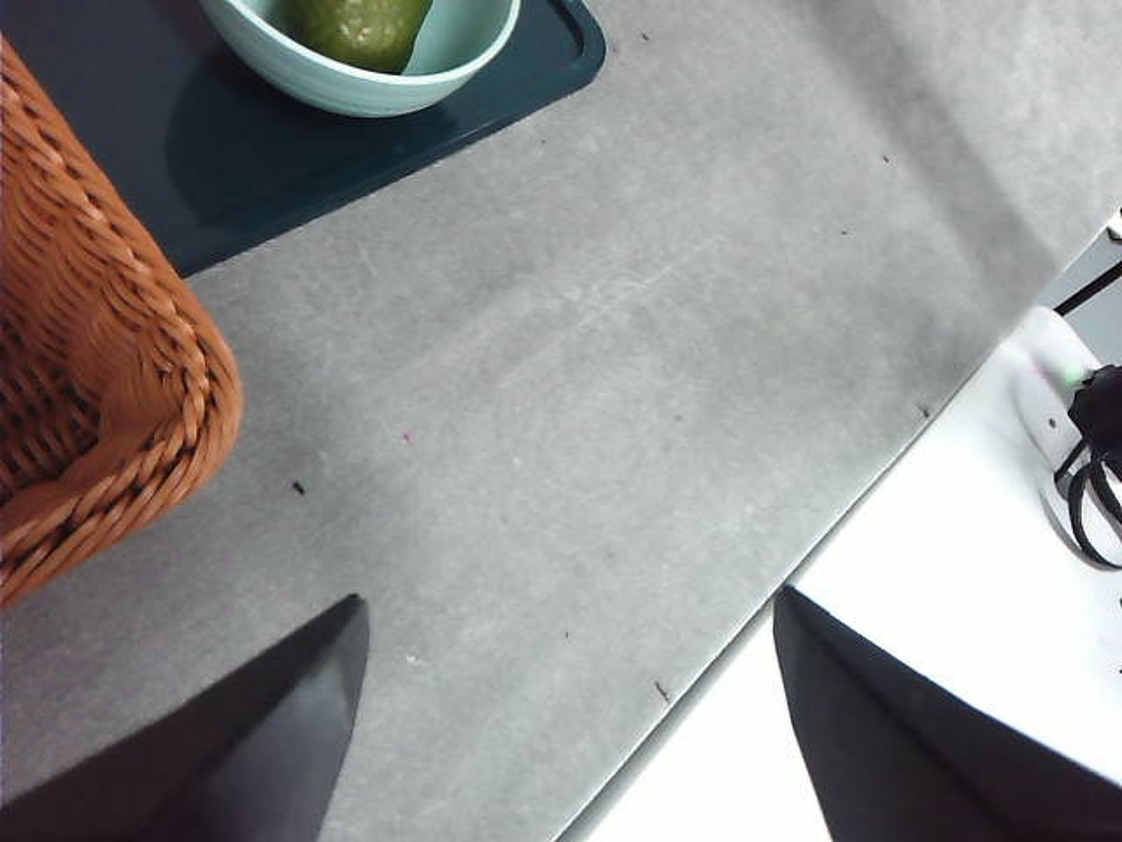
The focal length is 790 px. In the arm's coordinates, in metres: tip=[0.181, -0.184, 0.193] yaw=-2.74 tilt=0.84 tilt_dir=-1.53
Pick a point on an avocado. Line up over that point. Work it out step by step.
Avocado: pixel (360, 27)
Spot straight below the gripper: (388, 703)
Error right in the image ~ -0.041 m
Error up in the image ~ 0.234 m
Image right, in the arm's axes = (cos(yaw), sin(yaw)) = (cos(-2.74), sin(-2.74)) = (-0.920, -0.391)
Image up, in the arm's axes = (-sin(yaw), cos(yaw)) = (0.391, -0.920)
Move = error right * image right + error up * image up = -0.041 * (-0.920, -0.391) + 0.234 * (0.391, -0.920) = (0.129, -0.199) m
New position = tip + move = (0.181, -0.184) + (0.129, -0.199) = (0.310, -0.383) m
Length of the move = sqrt(0.129**2 + (-0.199)**2) = 0.237 m
Already lined up (within 0.02 m)? 0.237 >= 0.02, so no
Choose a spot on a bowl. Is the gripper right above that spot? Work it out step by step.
Bowl: pixel (377, 90)
Spot straight below the gripper: (388, 703)
Error right in the image ~ -0.033 m
Error up in the image ~ 0.202 m
Image right, in the arm's axes = (cos(yaw), sin(yaw)) = (cos(-2.74), sin(-2.74)) = (-0.920, -0.391)
Image up, in the arm's axes = (-sin(yaw), cos(yaw)) = (0.391, -0.920)
Move = error right * image right + error up * image up = -0.033 * (-0.920, -0.391) + 0.202 * (0.391, -0.920) = (0.109, -0.173) m
New position = tip + move = (0.181, -0.184) + (0.109, -0.173) = (0.290, -0.357) m
Length of the move = sqrt(0.109**2 + (-0.173)**2) = 0.204 m
Lined up (within 0.02 m)? 0.204 >= 0.02, so no
